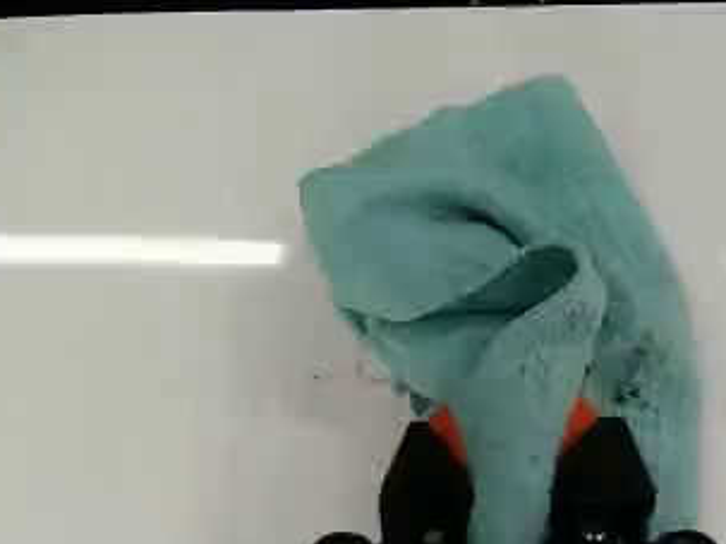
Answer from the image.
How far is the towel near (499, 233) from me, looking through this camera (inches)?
It's about 6.9in away.

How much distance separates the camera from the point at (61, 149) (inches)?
It's 11.1in away.

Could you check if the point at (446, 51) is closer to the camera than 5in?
nope

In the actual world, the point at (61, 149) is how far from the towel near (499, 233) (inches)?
It's about 7.8in.

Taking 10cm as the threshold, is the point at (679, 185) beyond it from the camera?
yep

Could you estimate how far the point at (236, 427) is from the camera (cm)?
Somewhere near 22.7cm.

